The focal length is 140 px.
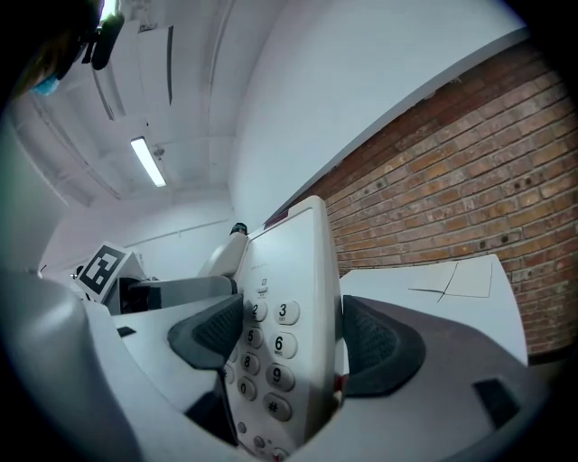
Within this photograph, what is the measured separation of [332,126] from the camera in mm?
605

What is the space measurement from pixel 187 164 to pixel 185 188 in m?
0.881

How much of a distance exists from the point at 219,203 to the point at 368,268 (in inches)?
137.19

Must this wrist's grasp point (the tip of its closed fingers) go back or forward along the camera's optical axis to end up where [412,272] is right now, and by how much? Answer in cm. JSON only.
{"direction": "forward", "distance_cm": 39.5}

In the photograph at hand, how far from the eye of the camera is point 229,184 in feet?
10.079

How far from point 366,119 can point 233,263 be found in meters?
0.726

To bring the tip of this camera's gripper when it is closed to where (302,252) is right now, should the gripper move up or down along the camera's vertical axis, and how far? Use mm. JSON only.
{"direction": "up", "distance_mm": 37}

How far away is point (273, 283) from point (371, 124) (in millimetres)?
705

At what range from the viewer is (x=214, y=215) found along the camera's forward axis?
10.176 feet

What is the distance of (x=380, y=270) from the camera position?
0.698m

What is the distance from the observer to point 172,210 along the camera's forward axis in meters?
2.644

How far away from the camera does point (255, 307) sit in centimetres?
9.7

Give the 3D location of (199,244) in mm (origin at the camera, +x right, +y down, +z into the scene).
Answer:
(-2110, 330, 2795)

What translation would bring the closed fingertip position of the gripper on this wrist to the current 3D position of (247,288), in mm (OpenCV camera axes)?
(-30, -2, 4)

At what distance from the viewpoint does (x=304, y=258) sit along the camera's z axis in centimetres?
9.1

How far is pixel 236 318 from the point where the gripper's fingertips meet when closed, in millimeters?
41

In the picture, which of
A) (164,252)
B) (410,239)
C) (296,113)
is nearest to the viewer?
(410,239)

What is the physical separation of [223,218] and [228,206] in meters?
0.370

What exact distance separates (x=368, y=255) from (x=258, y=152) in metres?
1.471

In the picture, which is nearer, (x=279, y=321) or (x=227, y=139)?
(x=279, y=321)

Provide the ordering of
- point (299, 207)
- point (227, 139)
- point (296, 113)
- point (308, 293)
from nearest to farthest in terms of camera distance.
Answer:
1. point (308, 293)
2. point (299, 207)
3. point (296, 113)
4. point (227, 139)

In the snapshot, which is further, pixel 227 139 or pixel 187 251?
pixel 187 251

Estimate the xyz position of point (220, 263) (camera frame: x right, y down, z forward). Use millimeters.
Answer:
(-70, 33, 125)

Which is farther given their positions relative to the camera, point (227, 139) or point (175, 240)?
point (175, 240)

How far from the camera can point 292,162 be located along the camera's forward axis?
3.200ft

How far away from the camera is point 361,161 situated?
0.672 m

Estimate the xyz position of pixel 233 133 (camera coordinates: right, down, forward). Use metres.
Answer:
(-0.975, -1.648, 1.939)
